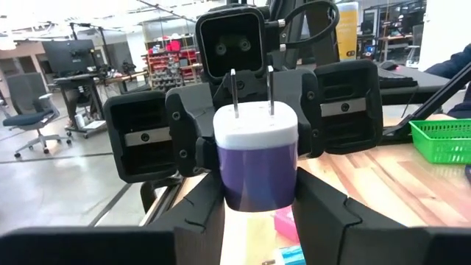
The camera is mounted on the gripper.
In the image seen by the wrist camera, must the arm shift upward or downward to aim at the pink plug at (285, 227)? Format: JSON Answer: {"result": "down"}
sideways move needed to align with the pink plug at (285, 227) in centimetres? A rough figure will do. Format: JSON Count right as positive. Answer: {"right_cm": 5}
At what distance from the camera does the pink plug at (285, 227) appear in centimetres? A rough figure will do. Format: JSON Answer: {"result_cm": 33}
